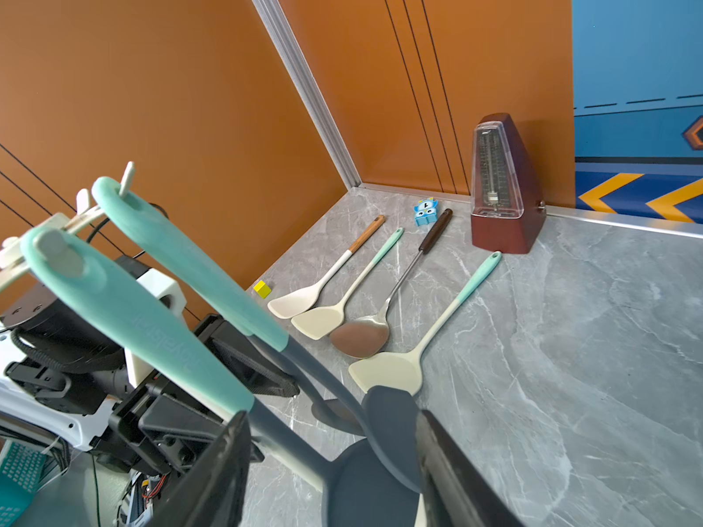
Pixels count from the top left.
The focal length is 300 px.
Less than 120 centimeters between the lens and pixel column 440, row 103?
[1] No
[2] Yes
[2] Yes
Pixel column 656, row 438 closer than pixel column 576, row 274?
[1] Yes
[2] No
[1] Yes
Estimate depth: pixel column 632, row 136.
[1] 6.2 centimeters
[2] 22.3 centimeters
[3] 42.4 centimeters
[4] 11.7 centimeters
[3] 42.4 centimeters
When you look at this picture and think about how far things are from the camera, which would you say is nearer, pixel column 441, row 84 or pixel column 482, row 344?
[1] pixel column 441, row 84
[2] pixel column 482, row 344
[2] pixel column 482, row 344
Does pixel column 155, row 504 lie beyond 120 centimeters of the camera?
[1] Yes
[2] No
[2] No
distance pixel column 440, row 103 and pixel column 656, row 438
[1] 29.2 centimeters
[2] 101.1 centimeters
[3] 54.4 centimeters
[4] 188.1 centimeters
[3] 54.4 centimeters
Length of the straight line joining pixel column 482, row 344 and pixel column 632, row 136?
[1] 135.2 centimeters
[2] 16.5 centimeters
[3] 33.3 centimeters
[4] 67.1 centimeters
[3] 33.3 centimeters
